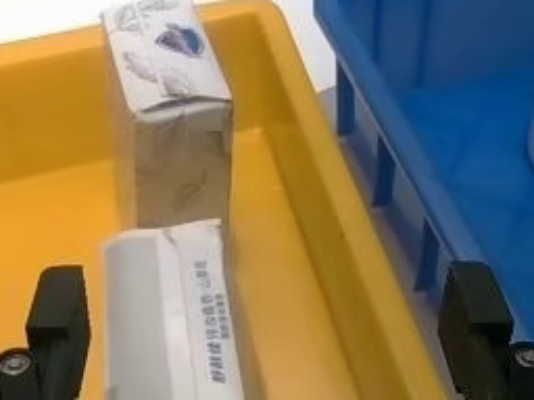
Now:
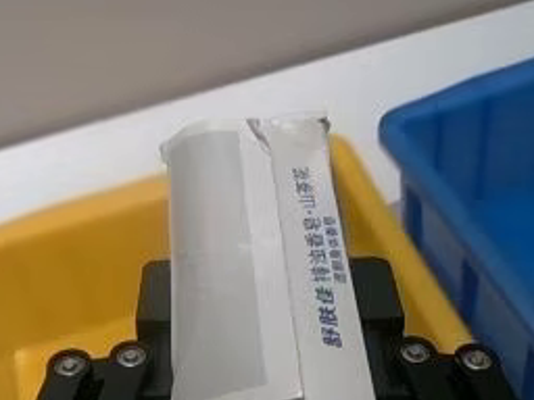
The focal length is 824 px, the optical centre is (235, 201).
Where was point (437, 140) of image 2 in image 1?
[375, 23]
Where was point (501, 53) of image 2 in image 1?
out of view
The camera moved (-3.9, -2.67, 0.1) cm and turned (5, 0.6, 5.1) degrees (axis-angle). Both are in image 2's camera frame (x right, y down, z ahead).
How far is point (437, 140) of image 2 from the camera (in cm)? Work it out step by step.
Match in image 1: (375, 23)
Lens distortion: small
Corrected for the turn = (375, 23) rotated by (-5, -0.6, -5.1) degrees = (351, 86)
Disparity in x = 351 − 437 = -86 px
Pixels from centre = 351 − 235 = 116 px
Depth = (focal length × move right − pixels from centre × move ahead) / disparity = (824 × (-3.9) − 116 × 0.1) / (-86) = (-3213.6 − 11.6) / (-86) = -3225.2 / (-86) = 37.5 cm
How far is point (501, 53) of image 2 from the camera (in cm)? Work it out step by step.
Match in image 1: out of view, so can't triangulate
Estimated depth ≈ 51.0 cm
